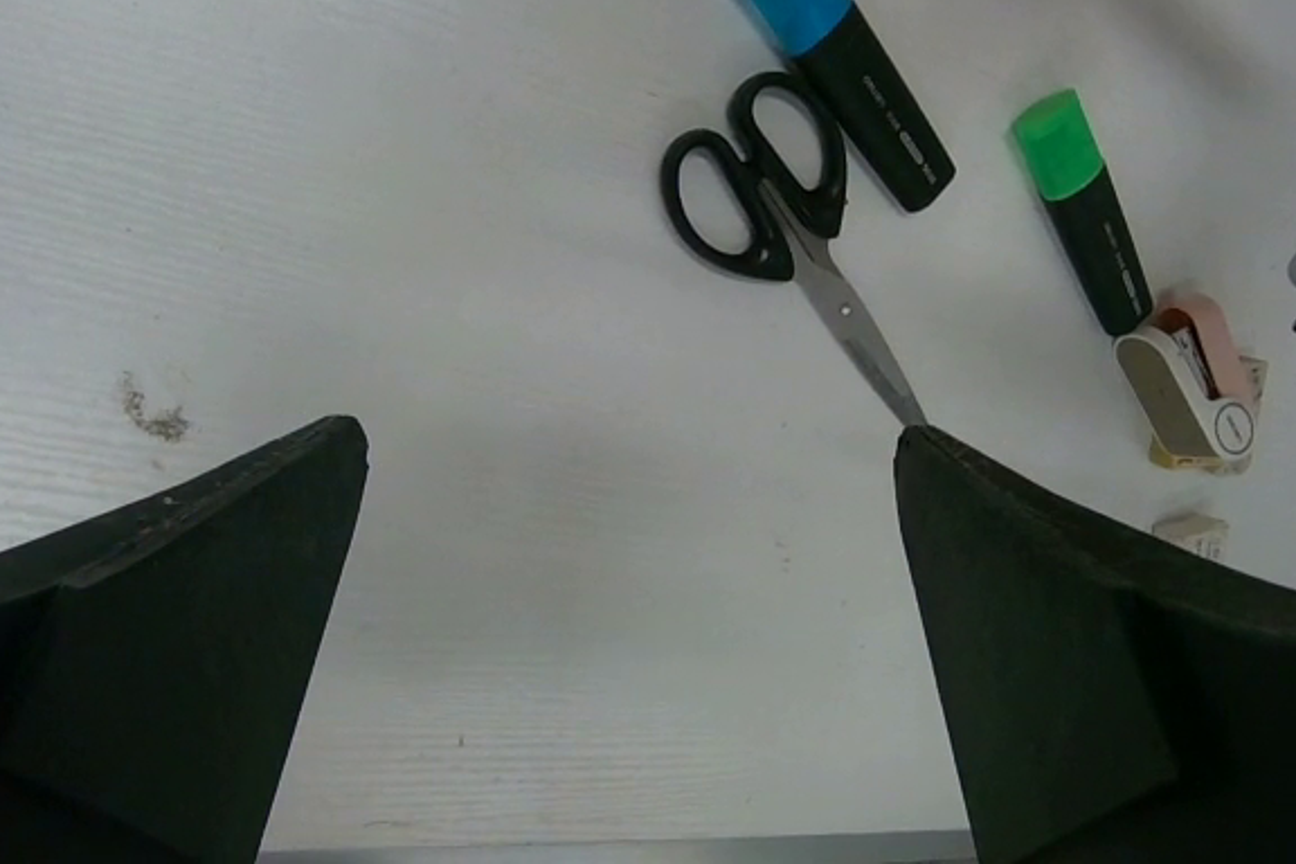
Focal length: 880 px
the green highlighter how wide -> About 25 mm.
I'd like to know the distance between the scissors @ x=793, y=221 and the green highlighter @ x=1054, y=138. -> I get 104 mm.
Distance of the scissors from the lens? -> Maybe 295 mm.
